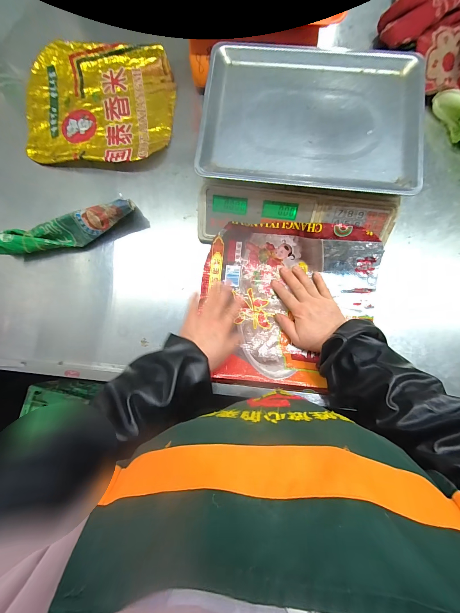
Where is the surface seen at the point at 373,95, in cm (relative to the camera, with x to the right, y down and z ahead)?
(22.9, -33.7, 41.9)

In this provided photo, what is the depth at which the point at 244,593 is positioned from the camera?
138 millimetres

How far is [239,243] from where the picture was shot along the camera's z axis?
48.1 cm

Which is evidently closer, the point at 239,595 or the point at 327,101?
the point at 239,595

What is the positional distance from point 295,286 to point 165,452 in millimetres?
340

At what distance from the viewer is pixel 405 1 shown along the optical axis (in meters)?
0.482

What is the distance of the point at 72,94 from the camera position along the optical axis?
545 millimetres

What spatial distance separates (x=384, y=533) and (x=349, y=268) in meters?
0.402

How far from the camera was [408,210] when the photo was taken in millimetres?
495

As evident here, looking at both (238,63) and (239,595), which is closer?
(239,595)

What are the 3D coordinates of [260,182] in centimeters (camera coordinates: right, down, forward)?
(4.8, -19.8, 41.9)

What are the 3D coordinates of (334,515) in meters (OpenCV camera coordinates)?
(0.064, 0.129, 0.161)

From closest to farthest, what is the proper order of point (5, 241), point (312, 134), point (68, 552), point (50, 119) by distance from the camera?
point (68, 552), point (312, 134), point (5, 241), point (50, 119)

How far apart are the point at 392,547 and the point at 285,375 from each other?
292mm

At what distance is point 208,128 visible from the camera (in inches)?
16.34

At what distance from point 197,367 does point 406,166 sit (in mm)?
429

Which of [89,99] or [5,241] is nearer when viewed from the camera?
[5,241]

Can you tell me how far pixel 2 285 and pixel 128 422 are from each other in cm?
66.2

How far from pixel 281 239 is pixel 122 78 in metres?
0.481

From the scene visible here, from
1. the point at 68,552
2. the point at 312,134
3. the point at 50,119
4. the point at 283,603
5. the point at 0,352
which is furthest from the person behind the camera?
the point at 0,352

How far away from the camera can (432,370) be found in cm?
45.1

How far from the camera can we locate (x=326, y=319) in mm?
436

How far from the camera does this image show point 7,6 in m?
0.644
